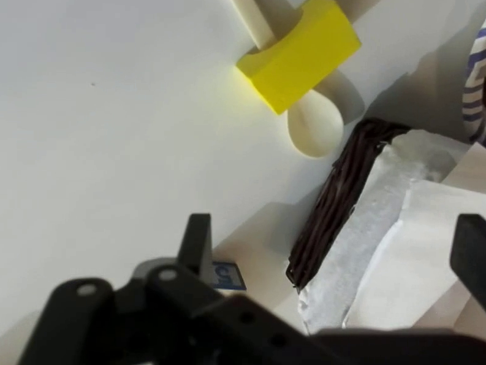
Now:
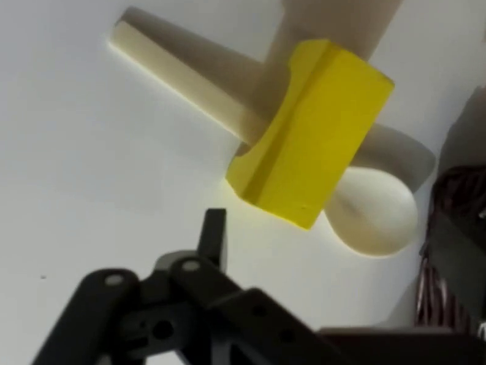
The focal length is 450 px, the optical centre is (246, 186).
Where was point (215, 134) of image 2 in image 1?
[240, 34]
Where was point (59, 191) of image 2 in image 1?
[127, 30]
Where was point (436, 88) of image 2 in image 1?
[382, 62]
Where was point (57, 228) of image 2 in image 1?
[116, 55]
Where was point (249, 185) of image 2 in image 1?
[254, 74]
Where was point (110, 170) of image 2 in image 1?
[165, 30]
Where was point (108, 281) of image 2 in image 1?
on the gripper
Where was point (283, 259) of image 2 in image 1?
[248, 136]
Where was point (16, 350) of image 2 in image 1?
[55, 129]
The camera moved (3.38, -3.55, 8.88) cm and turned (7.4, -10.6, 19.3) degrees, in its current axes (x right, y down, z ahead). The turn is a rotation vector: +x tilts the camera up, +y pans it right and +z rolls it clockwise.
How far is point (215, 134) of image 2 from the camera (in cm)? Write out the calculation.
Same point in image 1: (240, 34)
Lens distortion: small
With the camera's turn undone = (240, 34) rotated by (-7.4, 10.6, -19.3) degrees = (282, 91)
Disparity in x = 282 - 215 = 67 px
Pixels from centre = 282 - 246 = 36 px
Depth = (focal length * move right - pixels from centre * move ahead) / disparity = (450 * 3.38 - 36 * 8.88) / 67 = (1521 - 319.68) / 67 = 1201.32 / 67 = 17.9 cm
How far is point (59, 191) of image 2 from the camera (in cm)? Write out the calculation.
Same point in image 1: (127, 30)
Lens distortion: small
With the camera's turn undone = (127, 30) rotated by (-7.4, 10.6, -19.3) degrees = (182, 127)
Disparity in x = 182 - 59 = 123 px
Pixels from centre = 182 - 246 = -64 px
Depth = (focal length * move right - pixels from centre * move ahead) / disparity = (450 * 3.38 - (-64) * 8.88) / 123 = (1521 - (-568.32)) / 123 = 2089.32 / 123 = 17.0 cm
